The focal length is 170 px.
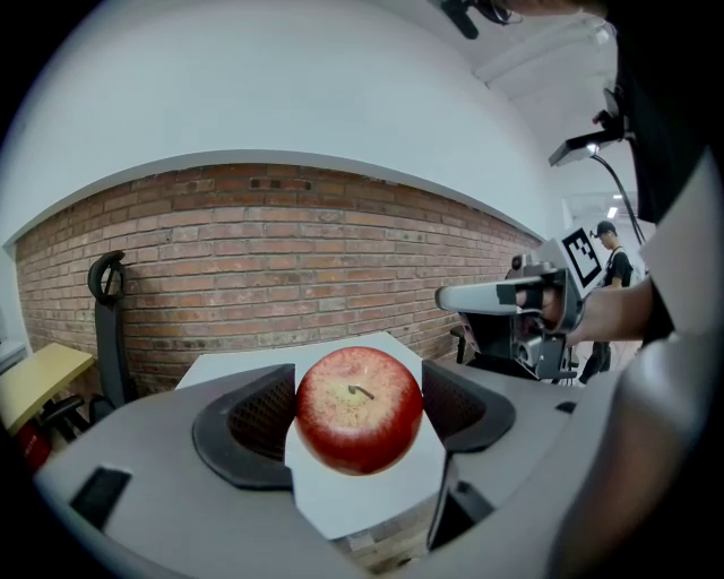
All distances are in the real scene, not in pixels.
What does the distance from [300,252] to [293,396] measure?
563 mm

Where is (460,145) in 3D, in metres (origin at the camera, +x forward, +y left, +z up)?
(0.656, -0.527, 0.741)

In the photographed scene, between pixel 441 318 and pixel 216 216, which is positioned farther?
pixel 441 318

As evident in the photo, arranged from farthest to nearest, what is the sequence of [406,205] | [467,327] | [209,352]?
[406,205]
[209,352]
[467,327]

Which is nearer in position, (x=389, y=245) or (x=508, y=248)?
(x=389, y=245)

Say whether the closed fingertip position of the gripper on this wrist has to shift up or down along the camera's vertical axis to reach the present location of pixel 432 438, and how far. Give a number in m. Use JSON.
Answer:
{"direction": "down", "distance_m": 0.252}

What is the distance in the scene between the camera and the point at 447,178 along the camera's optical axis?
25.41 inches

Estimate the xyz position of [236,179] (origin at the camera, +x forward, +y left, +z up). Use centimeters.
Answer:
(45.8, 42.7, 37.7)

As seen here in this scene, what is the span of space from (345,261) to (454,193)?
2.070 ft

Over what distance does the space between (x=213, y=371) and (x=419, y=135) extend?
117.3 centimetres

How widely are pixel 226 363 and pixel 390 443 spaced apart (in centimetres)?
64.1

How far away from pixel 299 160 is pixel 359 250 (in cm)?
39.5

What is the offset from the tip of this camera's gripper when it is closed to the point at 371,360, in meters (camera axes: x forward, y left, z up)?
(-0.007, 0.000, 0.007)

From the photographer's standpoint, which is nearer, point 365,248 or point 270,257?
point 270,257

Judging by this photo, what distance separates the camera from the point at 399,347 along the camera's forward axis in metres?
0.63

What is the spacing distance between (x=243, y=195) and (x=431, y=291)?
3.086ft

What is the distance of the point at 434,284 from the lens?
2.868 feet

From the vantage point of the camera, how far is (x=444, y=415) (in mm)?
79

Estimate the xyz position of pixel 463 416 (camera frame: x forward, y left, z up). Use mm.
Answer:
(64, -51, -64)

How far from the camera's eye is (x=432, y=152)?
0.59 metres

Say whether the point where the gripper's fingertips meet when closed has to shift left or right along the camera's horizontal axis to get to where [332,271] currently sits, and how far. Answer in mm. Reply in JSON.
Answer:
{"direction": "left", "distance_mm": 115}

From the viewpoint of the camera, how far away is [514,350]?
5.99 inches

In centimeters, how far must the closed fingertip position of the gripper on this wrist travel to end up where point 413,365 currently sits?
47.7

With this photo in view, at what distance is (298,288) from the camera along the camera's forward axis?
2.000 feet

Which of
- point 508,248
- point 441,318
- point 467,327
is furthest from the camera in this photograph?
point 508,248

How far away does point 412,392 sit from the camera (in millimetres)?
95

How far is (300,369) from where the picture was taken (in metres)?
0.50
